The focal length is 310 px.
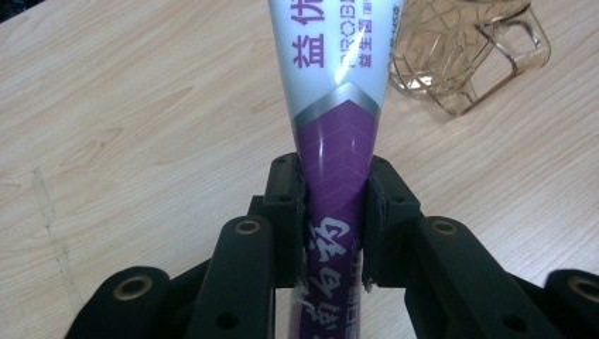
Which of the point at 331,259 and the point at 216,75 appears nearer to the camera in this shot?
the point at 331,259

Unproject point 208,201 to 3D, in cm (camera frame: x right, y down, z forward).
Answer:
(-7.2, 2.5, 24.2)

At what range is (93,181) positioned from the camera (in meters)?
0.257

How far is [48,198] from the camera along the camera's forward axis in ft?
0.844

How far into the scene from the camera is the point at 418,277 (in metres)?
0.073

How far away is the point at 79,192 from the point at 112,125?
0.210 ft

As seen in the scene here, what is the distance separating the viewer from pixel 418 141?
0.783 ft

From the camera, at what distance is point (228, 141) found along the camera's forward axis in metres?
0.255

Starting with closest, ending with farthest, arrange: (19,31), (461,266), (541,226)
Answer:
(461,266) → (541,226) → (19,31)

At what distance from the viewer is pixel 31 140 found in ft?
0.906

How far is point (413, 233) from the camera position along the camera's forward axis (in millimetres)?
76

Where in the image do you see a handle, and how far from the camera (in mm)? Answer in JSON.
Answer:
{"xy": [514, 68], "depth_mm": 161}

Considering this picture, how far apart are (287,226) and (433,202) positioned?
177mm

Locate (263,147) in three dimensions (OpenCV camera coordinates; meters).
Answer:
(-0.029, -0.018, 0.251)

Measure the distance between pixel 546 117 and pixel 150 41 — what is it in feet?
1.153

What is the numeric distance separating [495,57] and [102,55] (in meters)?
0.358

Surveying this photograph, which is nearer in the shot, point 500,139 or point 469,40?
point 469,40

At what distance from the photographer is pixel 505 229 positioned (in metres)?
0.213

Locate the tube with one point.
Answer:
[338,99]
